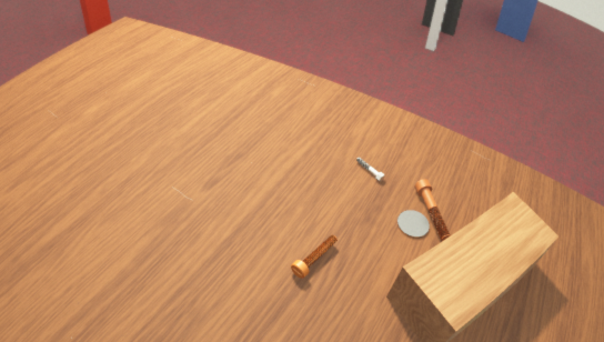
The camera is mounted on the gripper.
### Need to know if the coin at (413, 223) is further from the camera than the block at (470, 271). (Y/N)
Y

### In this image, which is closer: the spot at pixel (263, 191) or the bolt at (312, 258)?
The bolt at (312, 258) is nearer.

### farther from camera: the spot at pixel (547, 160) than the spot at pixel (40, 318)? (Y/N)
Y

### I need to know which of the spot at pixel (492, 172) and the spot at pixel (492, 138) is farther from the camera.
The spot at pixel (492, 138) is deeper.

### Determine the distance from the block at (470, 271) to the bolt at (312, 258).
They're about 9.9cm apart.

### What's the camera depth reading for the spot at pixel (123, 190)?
It's roughly 28.7cm from the lens.

